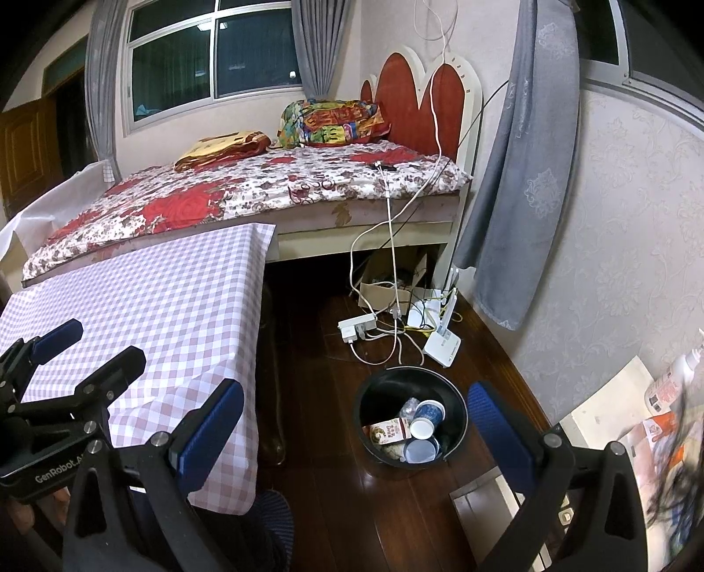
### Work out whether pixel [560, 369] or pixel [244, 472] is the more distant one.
Pixel [560, 369]

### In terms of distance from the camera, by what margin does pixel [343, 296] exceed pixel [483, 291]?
Around 50.1 cm

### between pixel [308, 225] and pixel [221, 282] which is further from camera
Pixel [308, 225]

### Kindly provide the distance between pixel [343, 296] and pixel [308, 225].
Around 40.8 cm

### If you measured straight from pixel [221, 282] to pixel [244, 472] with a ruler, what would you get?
Around 35.7 cm

